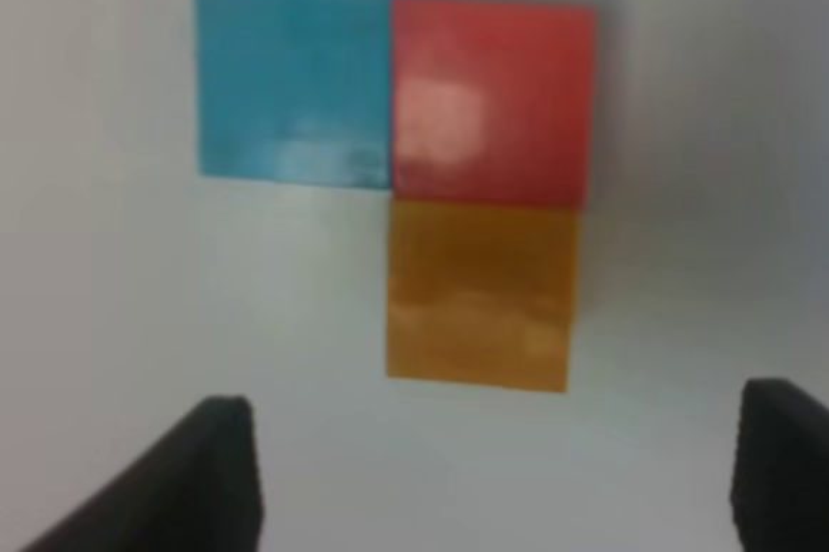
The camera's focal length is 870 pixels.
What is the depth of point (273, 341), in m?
0.243
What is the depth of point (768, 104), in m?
0.221
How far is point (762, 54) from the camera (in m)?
0.219
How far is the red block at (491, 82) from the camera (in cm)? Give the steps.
True span ≈ 4.1 cm
Edges: (484, 203), (497, 1)
Span in the image = √((497 − 484)² + (203 − 1)²) = 202 px
Depth = focal length × true span / span in the image = 870 × 4.1 / 202 = 17.7 cm
